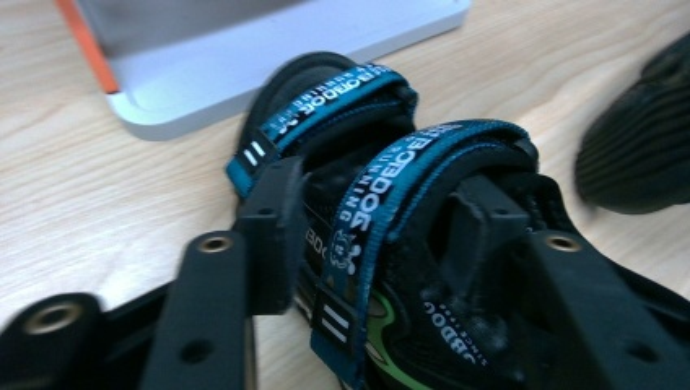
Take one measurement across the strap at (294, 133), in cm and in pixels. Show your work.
True span ~ 7.3 cm
Edges: (227, 167), (406, 79)
Apparent span = sqrt((406 - 227)**2 + (167 - 79)**2) = 199 px
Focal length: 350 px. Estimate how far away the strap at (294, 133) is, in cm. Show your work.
Depth = focal length * true span / apparent span = 350 * 7.3 / 199 = 12.8 cm
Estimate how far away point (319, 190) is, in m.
0.108
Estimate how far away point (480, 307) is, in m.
0.077
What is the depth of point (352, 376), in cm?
8.0
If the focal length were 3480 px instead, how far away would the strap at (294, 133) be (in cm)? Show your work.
Depth = focal length * true span / apparent span = 3480 * 7.3 / 199 = 127.7 cm
